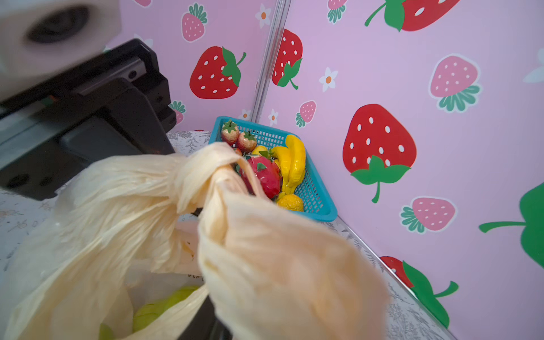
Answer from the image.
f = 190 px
> From the tips of the fingers, how far forward along the approach axis is the teal basket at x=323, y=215?
(A) 395 millimeters (B) 206 millimeters
(B) 206 millimeters
> Could you work out how far sideways the hand needs to shift to line up with the teal basket?
(A) left by 103 millimeters (B) right by 103 millimeters
(B) right by 103 millimeters
> Is the plastic bag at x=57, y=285 further left than the gripper is?
(A) Yes (B) No
(A) Yes
